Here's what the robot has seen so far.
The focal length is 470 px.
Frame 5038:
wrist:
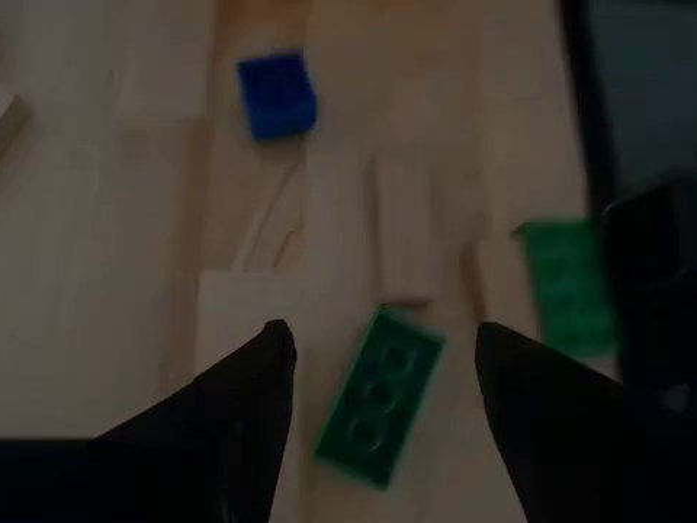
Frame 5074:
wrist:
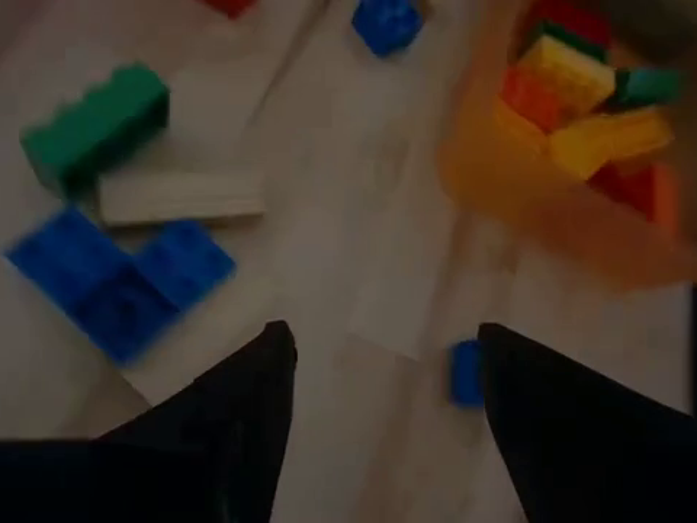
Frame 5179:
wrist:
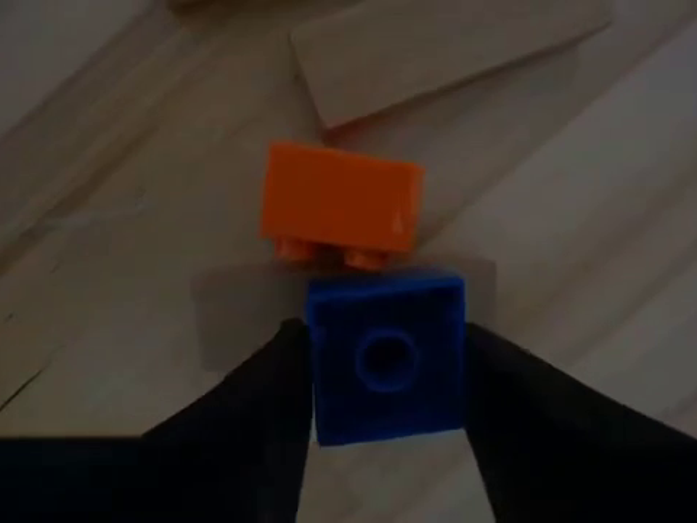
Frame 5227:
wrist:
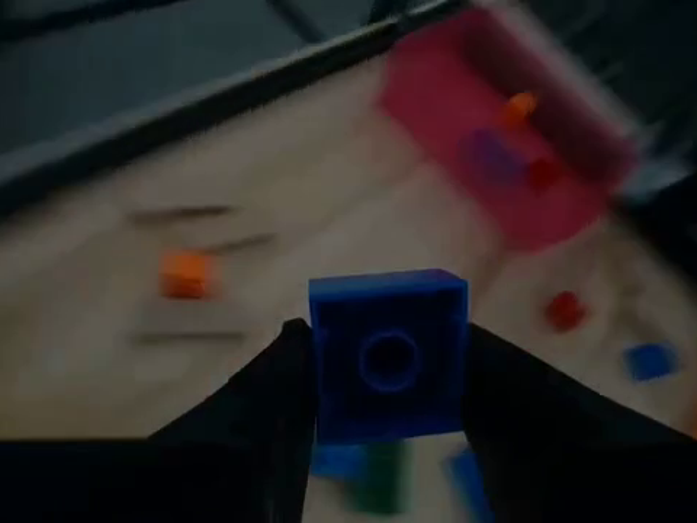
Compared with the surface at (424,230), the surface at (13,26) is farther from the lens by 912 millimeters.
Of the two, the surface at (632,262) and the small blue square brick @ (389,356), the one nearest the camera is the small blue square brick @ (389,356).
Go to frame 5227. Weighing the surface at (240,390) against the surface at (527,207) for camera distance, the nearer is the surface at (240,390).
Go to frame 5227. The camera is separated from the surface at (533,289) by 464 millimeters.
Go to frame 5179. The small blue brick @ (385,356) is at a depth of 97 millimeters.
